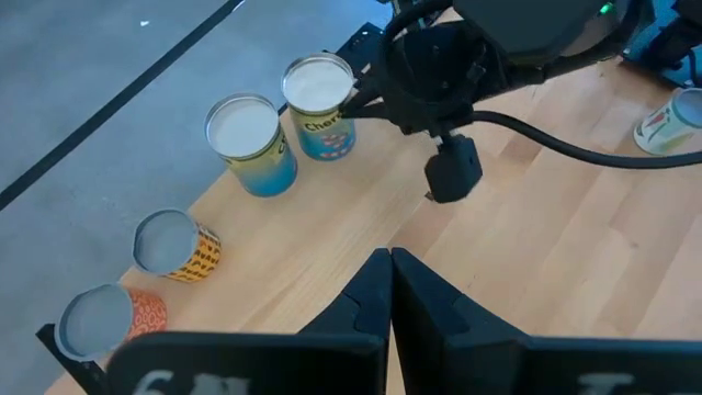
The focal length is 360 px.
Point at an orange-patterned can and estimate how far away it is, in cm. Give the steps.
Location: (177, 245)
Edge pixels: (169, 277), (186, 213)
Size in the image = √((186 − 169)² + (277 − 213)²) = 66 px
Real size ≈ 6.0 cm
Depth = focal length × real size / size in the image = 360 × 6.0 / 66 = 32.7 cm
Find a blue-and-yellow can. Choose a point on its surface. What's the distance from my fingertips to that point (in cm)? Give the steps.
Where the fingertips would meet: at (387, 263), depth ≈ 11.0 cm
Blue-and-yellow can: at (245, 133), depth ≈ 31.8 cm
Forward = object depth − fingertip depth = 31.8 − 11.0 = 20.8 cm
Right of the fingertips ≈ -10.8 cm
Down from the fingertips ≈ -8.0 cm
Straight-line distance = √(forward² + right² + down²) = √(20.8² + (-10.8)² + (-8.0)²) = 24.8 cm
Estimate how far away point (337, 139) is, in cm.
37.4
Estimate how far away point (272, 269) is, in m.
0.370
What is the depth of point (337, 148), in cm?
39.0
